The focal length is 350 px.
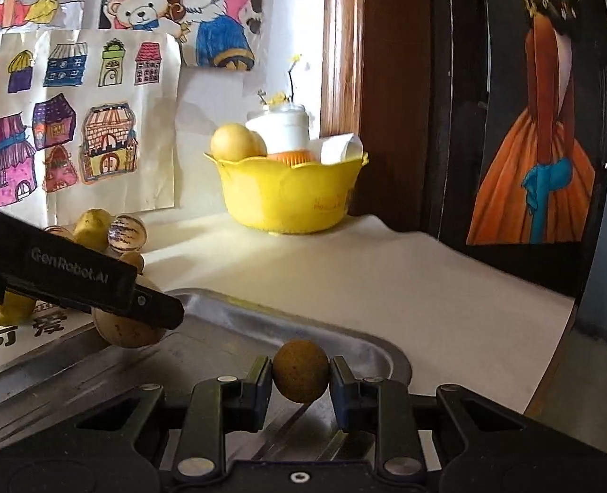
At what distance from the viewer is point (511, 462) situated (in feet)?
0.16

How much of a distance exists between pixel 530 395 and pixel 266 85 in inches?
21.44

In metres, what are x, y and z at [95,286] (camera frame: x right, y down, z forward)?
(-0.075, 0.013, 0.111)

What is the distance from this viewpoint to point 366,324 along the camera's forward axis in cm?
25.5

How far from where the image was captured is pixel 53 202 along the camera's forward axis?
1.183ft

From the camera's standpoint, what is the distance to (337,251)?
1.308 feet

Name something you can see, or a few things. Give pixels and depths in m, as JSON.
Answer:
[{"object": "small round brown fruit", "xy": [301, 370], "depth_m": 0.121}]

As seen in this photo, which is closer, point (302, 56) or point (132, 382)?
point (132, 382)

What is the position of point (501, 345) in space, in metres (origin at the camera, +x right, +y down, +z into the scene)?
(0.148, 0.070, 0.226)

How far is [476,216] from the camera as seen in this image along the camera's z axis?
722mm

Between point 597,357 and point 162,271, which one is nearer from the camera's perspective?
point 162,271

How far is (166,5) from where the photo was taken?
389 mm

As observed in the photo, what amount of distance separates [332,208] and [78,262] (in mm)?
350

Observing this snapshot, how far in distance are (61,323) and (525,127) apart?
0.92 metres

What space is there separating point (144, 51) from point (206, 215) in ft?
0.88

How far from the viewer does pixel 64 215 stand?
374 millimetres

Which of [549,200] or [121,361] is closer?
[121,361]

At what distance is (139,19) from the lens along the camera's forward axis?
1.220ft
